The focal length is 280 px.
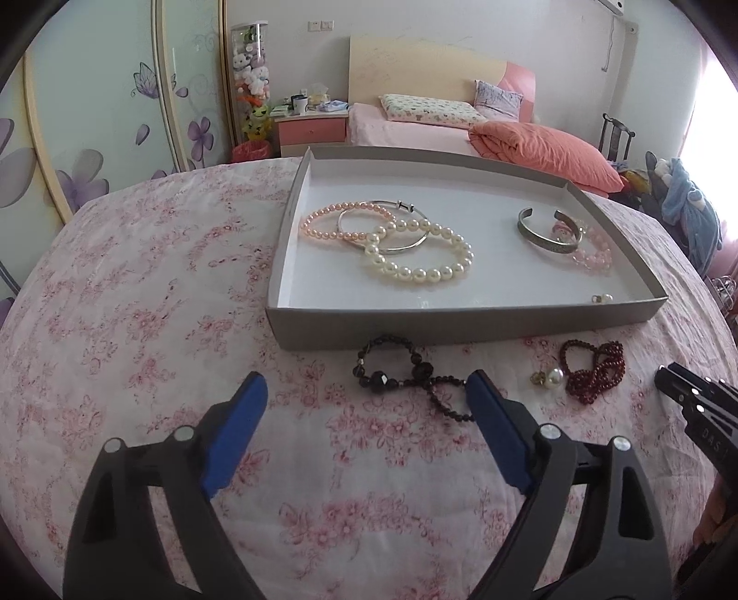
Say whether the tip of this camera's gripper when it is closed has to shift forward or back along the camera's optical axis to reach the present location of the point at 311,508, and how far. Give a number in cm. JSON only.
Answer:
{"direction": "back", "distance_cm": 3.5}

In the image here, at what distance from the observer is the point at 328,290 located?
0.17 metres

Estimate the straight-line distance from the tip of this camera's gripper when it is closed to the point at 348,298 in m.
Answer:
0.05

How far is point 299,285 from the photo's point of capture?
6.83 inches

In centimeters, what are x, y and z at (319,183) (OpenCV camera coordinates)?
(-4.7, -11.4, 25.8)

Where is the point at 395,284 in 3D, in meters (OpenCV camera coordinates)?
(0.017, -0.011, 0.179)

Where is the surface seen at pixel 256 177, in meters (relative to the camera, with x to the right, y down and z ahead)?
(-0.124, -0.137, 0.277)

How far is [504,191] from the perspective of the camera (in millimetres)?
279

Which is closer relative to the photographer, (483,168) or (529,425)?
(529,425)

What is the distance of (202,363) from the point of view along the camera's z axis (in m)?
0.14

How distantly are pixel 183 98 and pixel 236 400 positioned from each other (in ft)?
5.46

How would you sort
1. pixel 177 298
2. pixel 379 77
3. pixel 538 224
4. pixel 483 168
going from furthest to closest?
pixel 379 77, pixel 483 168, pixel 538 224, pixel 177 298

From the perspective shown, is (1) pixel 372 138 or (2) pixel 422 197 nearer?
(2) pixel 422 197

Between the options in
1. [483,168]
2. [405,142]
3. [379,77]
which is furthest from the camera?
[379,77]

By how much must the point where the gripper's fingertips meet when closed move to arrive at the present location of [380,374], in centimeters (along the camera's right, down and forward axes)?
(0.6, 0.0, 0.2)

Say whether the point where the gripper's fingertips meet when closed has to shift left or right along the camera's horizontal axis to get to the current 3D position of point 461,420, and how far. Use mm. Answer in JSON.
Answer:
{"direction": "right", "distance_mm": 46}

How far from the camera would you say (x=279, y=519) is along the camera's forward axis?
3.55 inches

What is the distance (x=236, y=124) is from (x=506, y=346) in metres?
2.27

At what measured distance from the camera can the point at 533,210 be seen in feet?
0.86

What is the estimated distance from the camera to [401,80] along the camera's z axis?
1.53m

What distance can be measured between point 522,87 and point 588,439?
8.204 ft

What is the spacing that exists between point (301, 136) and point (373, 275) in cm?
179.0

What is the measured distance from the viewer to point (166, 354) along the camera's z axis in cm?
13.6

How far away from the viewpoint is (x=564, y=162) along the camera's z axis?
2.867 ft

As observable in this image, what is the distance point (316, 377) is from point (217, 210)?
0.20m

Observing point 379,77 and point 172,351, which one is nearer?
point 172,351

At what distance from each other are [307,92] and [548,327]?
7.062 ft
